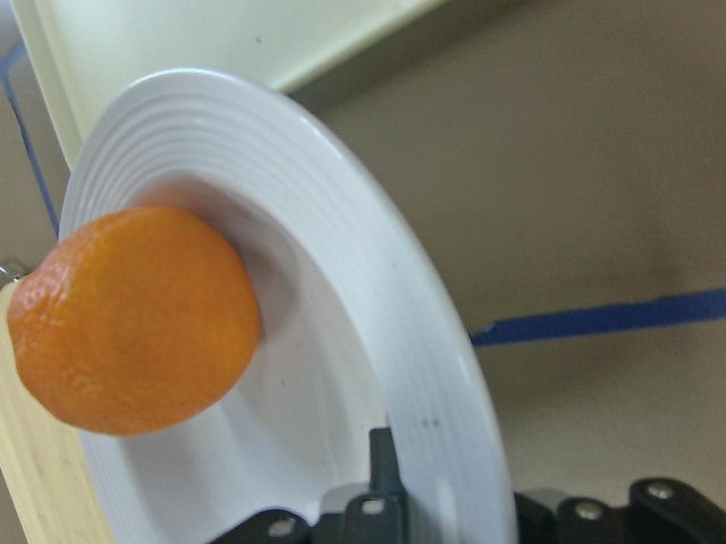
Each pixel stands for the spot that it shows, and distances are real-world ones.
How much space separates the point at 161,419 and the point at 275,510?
8.3 cm

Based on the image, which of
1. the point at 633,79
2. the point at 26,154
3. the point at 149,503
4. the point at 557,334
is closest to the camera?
the point at 633,79

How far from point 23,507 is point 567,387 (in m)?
0.577

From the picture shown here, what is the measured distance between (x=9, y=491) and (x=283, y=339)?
53.0cm

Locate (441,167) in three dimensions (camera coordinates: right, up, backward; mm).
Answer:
(28, 40, -205)

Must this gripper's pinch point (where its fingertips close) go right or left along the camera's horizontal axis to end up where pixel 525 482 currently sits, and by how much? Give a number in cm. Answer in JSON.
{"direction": "right", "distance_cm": 5.2}

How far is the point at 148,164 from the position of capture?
17.5 centimetres

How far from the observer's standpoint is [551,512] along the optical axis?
110 mm

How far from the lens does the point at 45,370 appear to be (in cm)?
15.5

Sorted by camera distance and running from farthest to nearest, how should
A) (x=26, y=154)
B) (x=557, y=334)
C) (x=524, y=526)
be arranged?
(x=26, y=154)
(x=557, y=334)
(x=524, y=526)

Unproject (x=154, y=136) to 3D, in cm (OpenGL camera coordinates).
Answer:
(-6.9, 4.2, -16.7)

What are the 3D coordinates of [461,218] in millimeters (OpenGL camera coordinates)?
(36, 20, -205)

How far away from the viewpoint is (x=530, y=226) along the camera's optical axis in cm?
19.1

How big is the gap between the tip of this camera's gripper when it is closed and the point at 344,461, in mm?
35

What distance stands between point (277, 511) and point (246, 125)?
0.094m

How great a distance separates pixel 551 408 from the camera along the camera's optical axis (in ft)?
0.652

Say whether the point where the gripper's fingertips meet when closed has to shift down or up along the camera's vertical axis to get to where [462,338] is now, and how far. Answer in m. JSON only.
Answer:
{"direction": "up", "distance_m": 0.045}

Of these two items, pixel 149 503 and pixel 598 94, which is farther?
pixel 149 503

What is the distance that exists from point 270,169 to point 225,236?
0.201ft

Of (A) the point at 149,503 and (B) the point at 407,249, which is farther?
(A) the point at 149,503

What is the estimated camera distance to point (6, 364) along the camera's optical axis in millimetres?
466

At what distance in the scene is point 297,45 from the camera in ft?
0.742

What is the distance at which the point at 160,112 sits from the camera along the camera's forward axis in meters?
0.160

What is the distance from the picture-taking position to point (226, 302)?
184 millimetres

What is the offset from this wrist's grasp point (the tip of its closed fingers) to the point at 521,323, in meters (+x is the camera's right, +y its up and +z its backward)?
(0.047, 0.039, -0.040)

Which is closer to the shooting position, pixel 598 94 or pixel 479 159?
pixel 598 94

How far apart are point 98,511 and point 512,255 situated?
0.417 meters
